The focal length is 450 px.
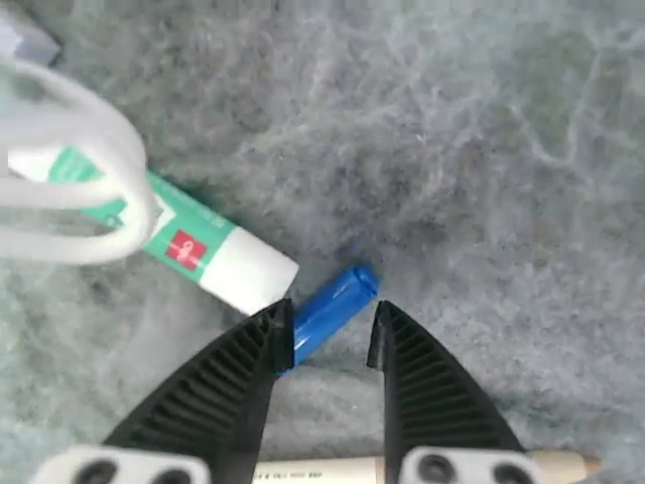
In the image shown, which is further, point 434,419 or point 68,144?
point 68,144

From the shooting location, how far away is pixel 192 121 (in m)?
0.13

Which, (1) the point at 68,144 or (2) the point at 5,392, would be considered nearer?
(1) the point at 68,144

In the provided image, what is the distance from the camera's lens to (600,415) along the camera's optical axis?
132mm

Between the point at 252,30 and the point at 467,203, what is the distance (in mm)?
75

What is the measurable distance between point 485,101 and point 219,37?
7.5 centimetres

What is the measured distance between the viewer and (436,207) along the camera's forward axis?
5.01 inches

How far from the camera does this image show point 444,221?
0.13 meters

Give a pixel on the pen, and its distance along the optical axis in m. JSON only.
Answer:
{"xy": [339, 299], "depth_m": 0.127}

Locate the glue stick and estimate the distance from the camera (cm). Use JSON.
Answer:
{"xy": [208, 253], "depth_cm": 12.4}

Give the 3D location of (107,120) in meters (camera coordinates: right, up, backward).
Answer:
(-0.067, 0.036, -0.135)

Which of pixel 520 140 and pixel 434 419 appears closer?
pixel 434 419

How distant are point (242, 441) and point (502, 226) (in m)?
0.09

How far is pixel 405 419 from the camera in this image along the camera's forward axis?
0.289 ft

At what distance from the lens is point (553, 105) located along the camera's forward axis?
120 millimetres

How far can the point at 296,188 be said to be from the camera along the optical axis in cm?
13.2

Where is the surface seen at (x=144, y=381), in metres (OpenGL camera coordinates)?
(-0.066, -0.049, -0.160)

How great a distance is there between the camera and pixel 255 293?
125 mm

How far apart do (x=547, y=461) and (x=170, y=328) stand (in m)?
0.13
